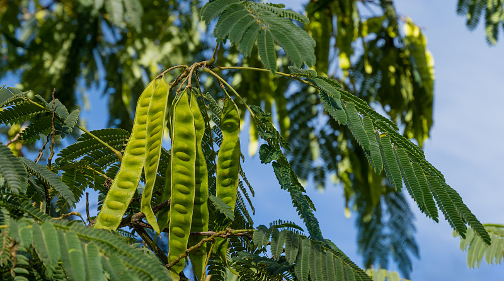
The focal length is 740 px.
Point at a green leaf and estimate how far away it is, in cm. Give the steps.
Location: (446, 205)
Opposite edges: (429, 174), (464, 237)
Size in pixels = √((464 - 429)² + (237 - 174)²) = 72 px
True size ≈ 5.9 cm
Depth = focal length · true size / size in pixels = 740 · 5.9 / 72 = 60.6 cm
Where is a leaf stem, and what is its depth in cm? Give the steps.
Location: (260, 70)
Opposite edges: (212, 68), (310, 84)
Size in pixels = √((310 - 212)² + (84 - 68)²) = 99 px
True size ≈ 8.6 cm
Depth = focal length · true size / size in pixels = 740 · 8.6 / 99 = 64.3 cm
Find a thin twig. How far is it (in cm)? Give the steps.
Location: (82, 129)
Opposite edges: (26, 97), (121, 154)
Size in pixels = √((121 - 26)² + (154 - 97)²) = 111 px
True size ≈ 9.7 cm
Depth = focal length · true size / size in pixels = 740 · 9.7 / 111 = 64.7 cm
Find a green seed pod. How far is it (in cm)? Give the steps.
Location: (227, 164)
Opposite edges: (222, 258), (231, 101)
Size in pixels = √((231 - 222)² + (258 - 101)²) = 157 px
True size ≈ 13.4 cm
Depth = focal length · true size / size in pixels = 740 · 13.4 / 157 = 63.2 cm
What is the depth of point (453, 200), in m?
0.616
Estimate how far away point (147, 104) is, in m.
0.636
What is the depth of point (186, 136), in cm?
60.9
